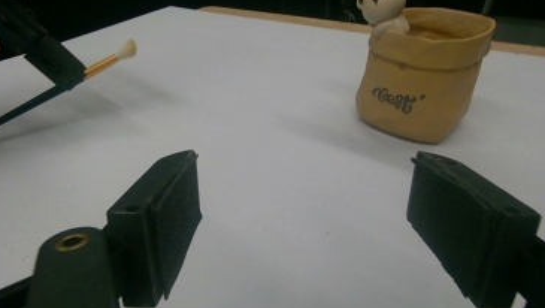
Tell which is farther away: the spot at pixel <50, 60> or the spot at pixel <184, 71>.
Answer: the spot at pixel <184, 71>
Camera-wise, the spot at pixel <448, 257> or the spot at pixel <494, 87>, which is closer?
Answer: the spot at pixel <448, 257>
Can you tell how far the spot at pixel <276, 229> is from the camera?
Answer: 19 centimeters
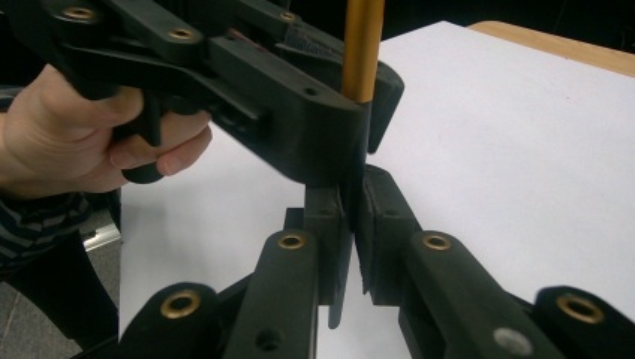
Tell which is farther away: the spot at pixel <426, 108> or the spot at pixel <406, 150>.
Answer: the spot at pixel <426, 108>
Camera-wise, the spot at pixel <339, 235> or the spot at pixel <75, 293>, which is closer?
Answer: the spot at pixel <339, 235>
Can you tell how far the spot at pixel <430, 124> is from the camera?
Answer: 31 centimeters
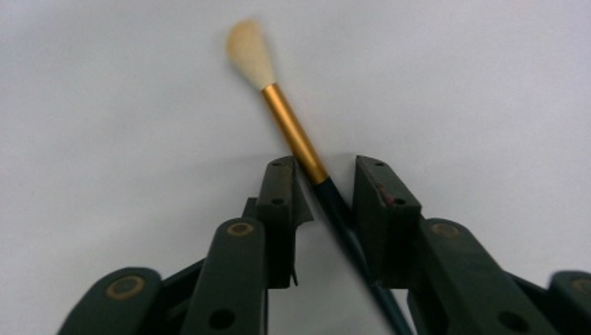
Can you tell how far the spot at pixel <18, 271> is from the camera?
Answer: 11 centimeters
